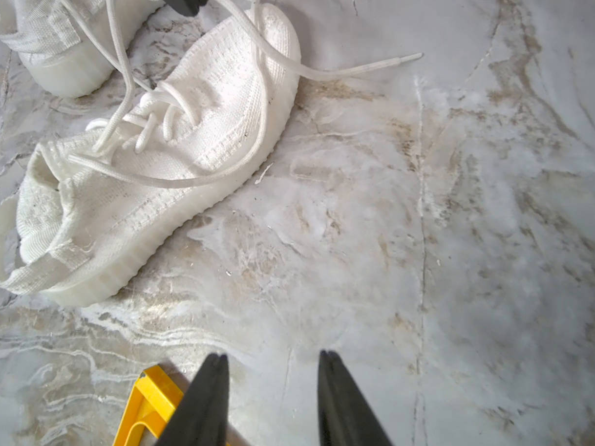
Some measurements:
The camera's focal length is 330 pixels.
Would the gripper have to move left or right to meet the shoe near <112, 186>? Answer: left
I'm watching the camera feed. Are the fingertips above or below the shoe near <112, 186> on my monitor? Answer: below
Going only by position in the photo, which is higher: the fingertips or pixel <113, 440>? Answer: the fingertips
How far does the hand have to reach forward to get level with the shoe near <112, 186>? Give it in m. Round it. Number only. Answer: 0.11
